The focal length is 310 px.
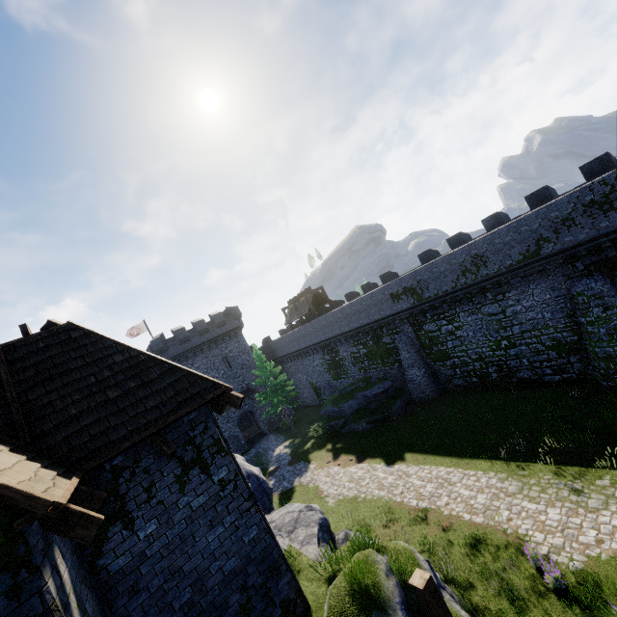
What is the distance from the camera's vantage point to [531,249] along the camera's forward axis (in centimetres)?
1770

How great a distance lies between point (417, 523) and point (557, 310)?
47.2ft

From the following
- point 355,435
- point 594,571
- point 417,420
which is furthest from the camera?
point 355,435

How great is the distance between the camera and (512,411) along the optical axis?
18.6 meters

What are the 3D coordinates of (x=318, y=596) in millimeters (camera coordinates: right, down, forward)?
(260, 7390, 7922)

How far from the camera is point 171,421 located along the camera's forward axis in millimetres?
6281

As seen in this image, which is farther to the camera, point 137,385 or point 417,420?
point 417,420

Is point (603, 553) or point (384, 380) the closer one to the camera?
point (603, 553)

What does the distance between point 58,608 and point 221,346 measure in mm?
38423

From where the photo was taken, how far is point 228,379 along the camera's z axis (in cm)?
3969

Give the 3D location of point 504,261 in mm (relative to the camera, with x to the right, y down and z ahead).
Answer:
(12053, -2873, 18953)

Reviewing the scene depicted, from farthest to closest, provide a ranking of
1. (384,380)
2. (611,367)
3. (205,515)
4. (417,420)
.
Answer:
(384,380) → (417,420) → (611,367) → (205,515)

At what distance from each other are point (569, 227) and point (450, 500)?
15.1m

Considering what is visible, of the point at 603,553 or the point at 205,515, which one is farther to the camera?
the point at 603,553

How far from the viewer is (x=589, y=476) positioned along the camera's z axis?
12078mm

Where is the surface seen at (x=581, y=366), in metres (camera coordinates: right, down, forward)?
(16.32, 3.48, 18.42)

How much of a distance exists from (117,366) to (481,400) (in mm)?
22566

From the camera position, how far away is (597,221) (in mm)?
15289

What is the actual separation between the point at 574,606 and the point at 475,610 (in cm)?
264

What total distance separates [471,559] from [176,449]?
11.1 metres

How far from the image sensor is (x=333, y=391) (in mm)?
38469

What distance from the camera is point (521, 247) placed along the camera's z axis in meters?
18.0

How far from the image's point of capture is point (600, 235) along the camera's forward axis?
1538 centimetres
